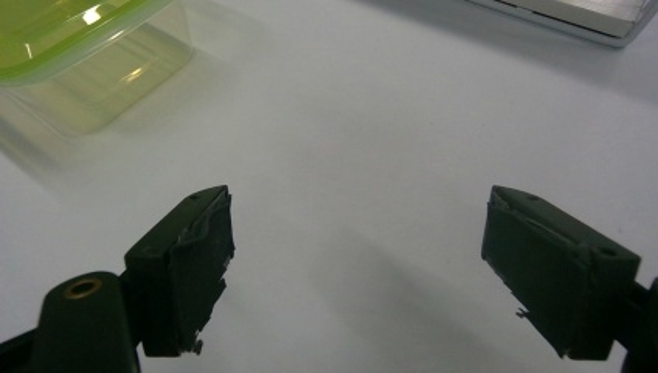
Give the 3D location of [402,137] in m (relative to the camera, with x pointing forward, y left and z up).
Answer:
(0.170, -0.037, 0.024)

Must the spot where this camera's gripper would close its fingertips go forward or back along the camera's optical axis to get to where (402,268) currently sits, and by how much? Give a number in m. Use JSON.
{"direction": "forward", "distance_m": 0.024}

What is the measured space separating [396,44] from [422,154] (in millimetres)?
85

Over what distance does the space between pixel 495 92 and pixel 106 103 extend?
21.5 centimetres

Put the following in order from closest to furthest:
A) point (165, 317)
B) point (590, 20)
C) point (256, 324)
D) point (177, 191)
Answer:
1. point (165, 317)
2. point (256, 324)
3. point (177, 191)
4. point (590, 20)

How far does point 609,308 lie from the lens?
6.3 centimetres

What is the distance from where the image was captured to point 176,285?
64mm

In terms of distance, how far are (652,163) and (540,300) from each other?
0.14 m

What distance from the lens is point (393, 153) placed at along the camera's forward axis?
0.17m

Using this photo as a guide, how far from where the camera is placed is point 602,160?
158mm

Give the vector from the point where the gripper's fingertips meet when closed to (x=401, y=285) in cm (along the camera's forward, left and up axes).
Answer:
(2.1, -2.0, -3.2)

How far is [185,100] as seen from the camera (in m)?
0.19

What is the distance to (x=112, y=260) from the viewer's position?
143 mm

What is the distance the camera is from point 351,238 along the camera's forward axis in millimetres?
143

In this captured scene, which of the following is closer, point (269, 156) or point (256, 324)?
point (256, 324)

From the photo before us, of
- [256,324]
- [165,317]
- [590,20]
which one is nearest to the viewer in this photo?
[165,317]

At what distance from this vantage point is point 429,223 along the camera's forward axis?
14.6cm

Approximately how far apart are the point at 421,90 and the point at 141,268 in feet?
0.54

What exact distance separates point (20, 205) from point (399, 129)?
185 millimetres

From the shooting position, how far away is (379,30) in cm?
21.6

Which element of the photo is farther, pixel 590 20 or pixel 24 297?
pixel 590 20

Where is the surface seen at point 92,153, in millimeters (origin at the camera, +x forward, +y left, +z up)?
(171, 121, 17)

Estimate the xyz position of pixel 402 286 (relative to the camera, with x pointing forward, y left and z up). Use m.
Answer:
(0.132, -0.029, -0.040)

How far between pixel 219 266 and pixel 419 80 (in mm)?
156

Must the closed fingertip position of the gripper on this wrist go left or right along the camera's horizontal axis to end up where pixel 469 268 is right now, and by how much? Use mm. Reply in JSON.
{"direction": "right", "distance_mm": 48}

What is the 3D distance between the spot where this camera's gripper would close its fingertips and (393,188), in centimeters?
4.8

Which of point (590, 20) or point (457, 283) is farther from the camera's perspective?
point (590, 20)
